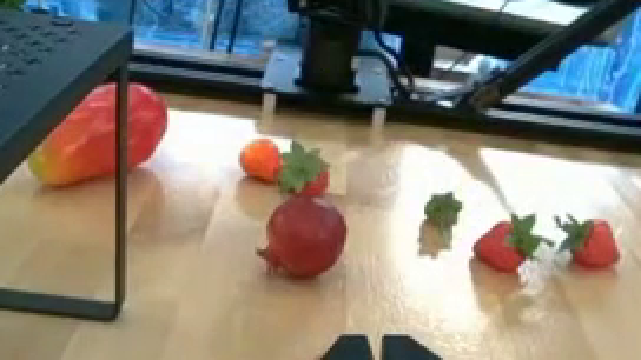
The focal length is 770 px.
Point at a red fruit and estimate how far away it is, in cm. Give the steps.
Position in the image: (305, 227)
Opposite edges: (290, 277), (318, 200)
Size in the image = sqrt((318 - 290)^2 + (277 - 200)^2) = 82 px
Actual size: about 4.9 cm
Depth = focal length * actual size / size in the image = 770 * 4.9 / 82 = 46.0 cm
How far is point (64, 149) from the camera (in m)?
0.52
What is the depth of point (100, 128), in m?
0.53
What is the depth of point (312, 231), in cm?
44.9
